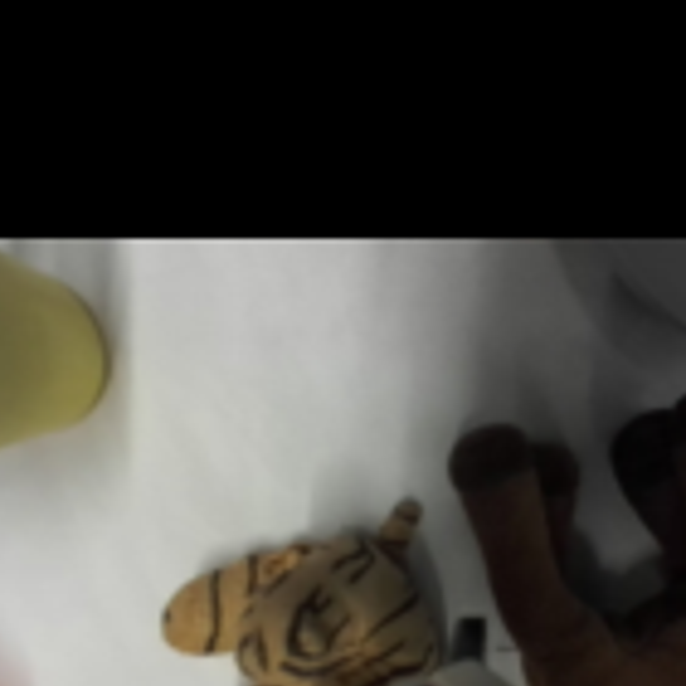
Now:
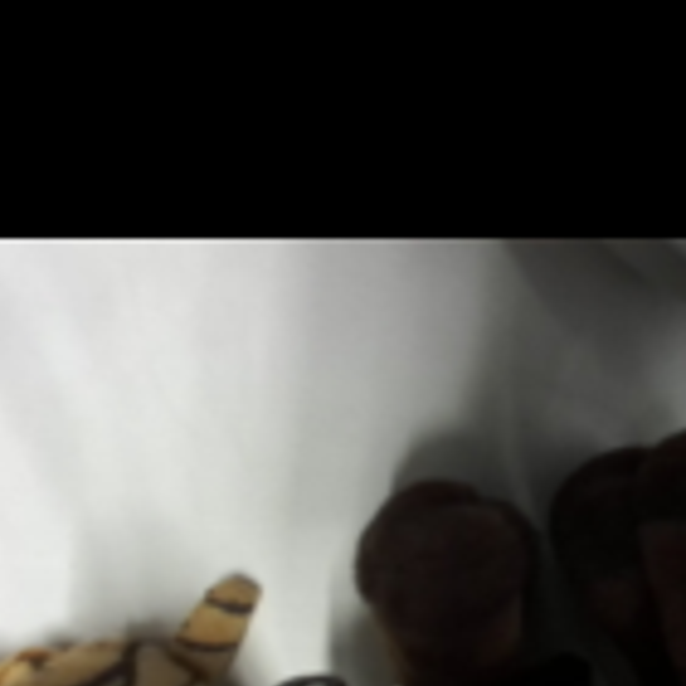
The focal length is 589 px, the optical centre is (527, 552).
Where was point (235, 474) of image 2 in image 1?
[409, 436]
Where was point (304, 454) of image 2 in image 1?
[450, 424]
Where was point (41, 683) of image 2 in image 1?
[333, 553]
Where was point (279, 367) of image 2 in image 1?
[437, 369]
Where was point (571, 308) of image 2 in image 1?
[618, 328]
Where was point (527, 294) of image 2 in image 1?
[591, 320]
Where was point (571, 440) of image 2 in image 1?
[617, 412]
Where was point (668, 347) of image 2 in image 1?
[681, 351]
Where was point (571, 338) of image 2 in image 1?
[618, 347]
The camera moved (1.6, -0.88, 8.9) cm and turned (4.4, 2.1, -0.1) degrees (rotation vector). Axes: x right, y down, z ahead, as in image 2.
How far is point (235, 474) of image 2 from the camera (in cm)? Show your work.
In image 1: (409, 436)
Lens distortion: small
Corrected for the turn = (409, 436) rotated by (-4.4, -2.1, 0.1) degrees = (388, 481)
Shift in x = 388 − 235 = 153 px
Pixels from centre = 388 − 527 = -139 px
Depth = (focal length × move right − pixels from centre × move ahead) ÷ shift = (589 × 1.6 − (-139) × 8.9) ÷ 153 = (942.4 − (-1237.1)) ÷ 153 = 2179.5 ÷ 153 = 14.2 cm
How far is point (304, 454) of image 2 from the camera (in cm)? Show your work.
In image 1: (450, 424)
Lens distortion: small
Corrected for the turn = (450, 424) rotated by (-4.4, -2.1, 0.1) degrees = (429, 470)
Shift in x = 429 − 304 = 125 px
Pixels from centre = 429 − 527 = -98 px
Depth = (focal length × move right − pixels from centre × move ahead) ÷ shift = (589 × 1.6 − (-98) × 8.9) ÷ 125 = (942.4 − (-872.2)) ÷ 125 = 1814.6 ÷ 125 = 14.5 cm
